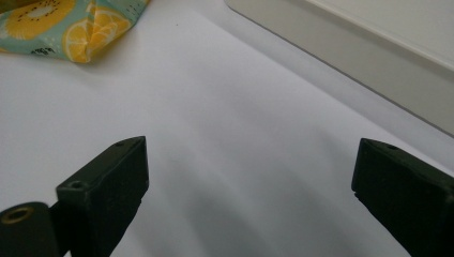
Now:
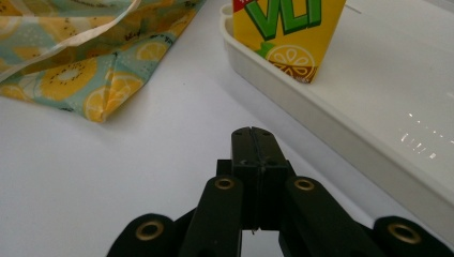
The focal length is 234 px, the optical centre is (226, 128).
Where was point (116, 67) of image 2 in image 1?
[98, 2]
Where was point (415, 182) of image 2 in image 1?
[448, 79]
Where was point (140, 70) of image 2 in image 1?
[126, 9]
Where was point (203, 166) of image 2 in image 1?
[208, 101]
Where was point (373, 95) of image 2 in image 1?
[379, 24]
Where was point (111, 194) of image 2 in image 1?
[103, 138]
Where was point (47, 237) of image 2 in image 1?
[28, 190]
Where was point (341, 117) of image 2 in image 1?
[360, 21]
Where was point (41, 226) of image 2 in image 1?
[19, 179]
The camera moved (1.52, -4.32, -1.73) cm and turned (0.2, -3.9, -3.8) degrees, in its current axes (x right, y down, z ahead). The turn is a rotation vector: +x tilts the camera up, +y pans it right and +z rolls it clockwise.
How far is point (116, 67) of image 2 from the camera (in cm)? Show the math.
Match in image 1: (98, 2)
Lens distortion: small
With the camera's turn undone = (98, 2) rotated by (-0.2, 3.9, 3.8) degrees = (126, 0)
Disparity in y = 0 − 67 = -67 px
Pixels from centre = 0 − 128 = -128 px
Depth = (focal length × move down − pixels from centre × move ahead) ÷ disparity = (234 × (-4.32) − (-128) × (-1.73)) ÷ (-67) = (-1010.88 − 221.44) ÷ (-67) = -1232.32 ÷ (-67) = 18.4 cm
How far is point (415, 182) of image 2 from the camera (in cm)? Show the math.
Match in image 1: (448, 79)
Lens distortion: small
With the camera's turn undone = (448, 79) rotated by (-0.2, 3.9, 3.8) degrees = (483, 93)
Disparity in y = 93 − 182 = -89 px
Pixels from centre = 93 − 128 = -35 px
Depth = (focal length × move down − pixels from centre × move ahead) ÷ disparity = (234 × (-4.32) − (-35) × (-1.73)) ÷ (-89) = (-1010.88 − 60.55) ÷ (-89) = -1071.43 ÷ (-89) = 12.0 cm
